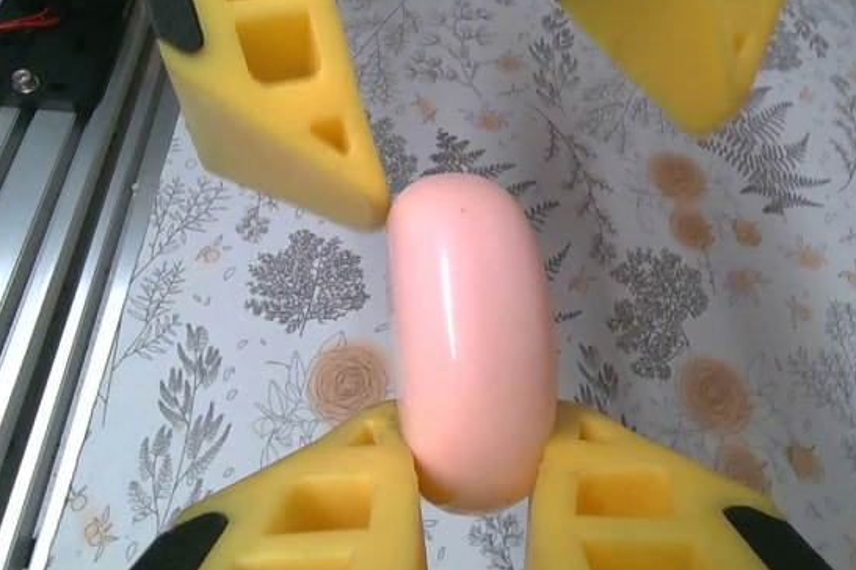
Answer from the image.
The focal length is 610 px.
The span of the case at x=469, y=334 along its longest direction is 0.043 m.
The physical width of the case at x=469, y=334 comes out to 0.020 m.
From the viewpoint of this photo, the case at x=469, y=334 is 0.070 m away.
